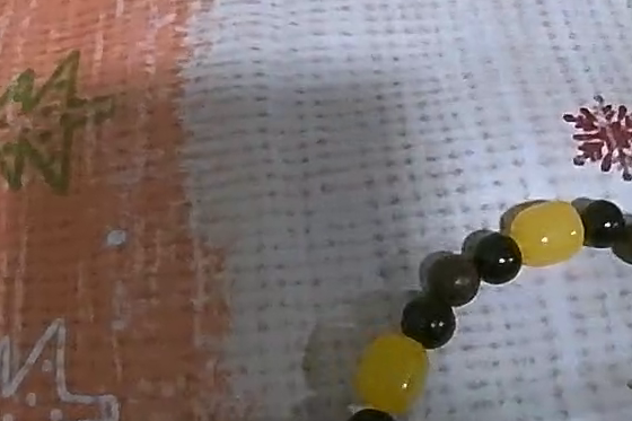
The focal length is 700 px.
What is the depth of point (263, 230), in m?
0.136
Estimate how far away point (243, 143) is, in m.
0.144
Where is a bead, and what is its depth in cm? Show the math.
Position in the image: (395, 366)
Edges: (374, 407), (408, 338)
Size in pixels = √((408 - 374)² + (407 - 338)²) = 77 px
Real size ≈ 1.3 cm
Distance = focal length × real size / size in pixels = 700 × 1.3 / 77 = 11.8 cm
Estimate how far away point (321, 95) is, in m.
0.149
